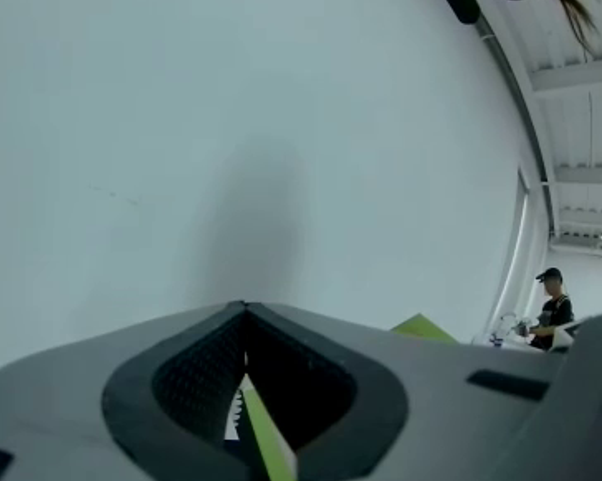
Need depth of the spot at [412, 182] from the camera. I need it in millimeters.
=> I'd say 827 millimeters.
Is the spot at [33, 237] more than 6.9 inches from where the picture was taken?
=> Yes
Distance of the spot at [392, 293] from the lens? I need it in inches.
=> It's roughly 35 inches from the lens.
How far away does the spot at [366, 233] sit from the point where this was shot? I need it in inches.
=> Roughly 29 inches from the viewpoint.
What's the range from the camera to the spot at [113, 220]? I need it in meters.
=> Its depth is about 0.37 meters.
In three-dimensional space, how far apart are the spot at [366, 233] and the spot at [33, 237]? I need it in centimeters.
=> It's about 78 centimeters.
